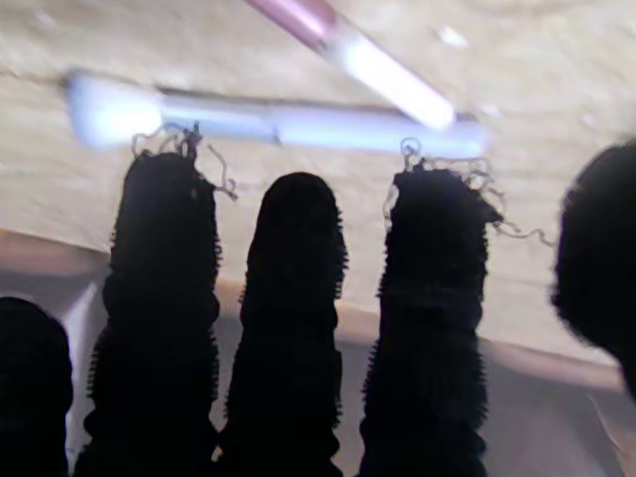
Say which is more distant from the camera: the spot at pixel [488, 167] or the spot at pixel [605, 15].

The spot at pixel [488, 167]

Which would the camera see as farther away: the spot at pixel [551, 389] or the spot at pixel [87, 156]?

The spot at pixel [551, 389]

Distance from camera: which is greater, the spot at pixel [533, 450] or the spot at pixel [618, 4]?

The spot at pixel [533, 450]

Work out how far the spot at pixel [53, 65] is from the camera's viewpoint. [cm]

20.6cm

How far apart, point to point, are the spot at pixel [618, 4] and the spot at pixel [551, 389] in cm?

62.5cm

